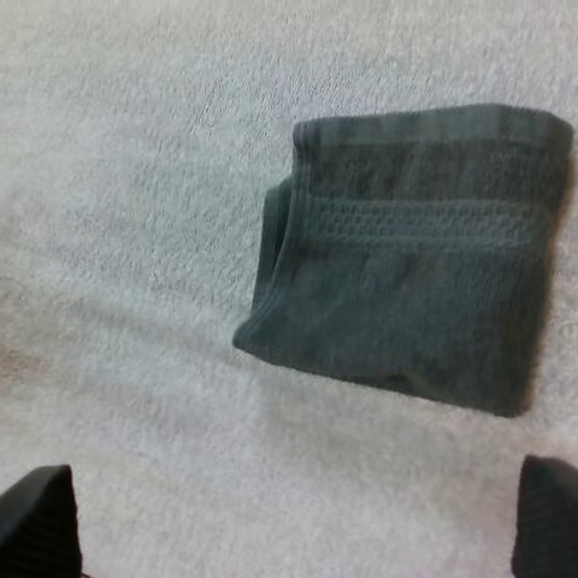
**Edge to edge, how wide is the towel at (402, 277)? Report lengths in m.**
Somewhere near 0.162 m.

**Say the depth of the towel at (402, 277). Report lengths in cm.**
The camera is 38.5 cm from the towel at (402, 277).

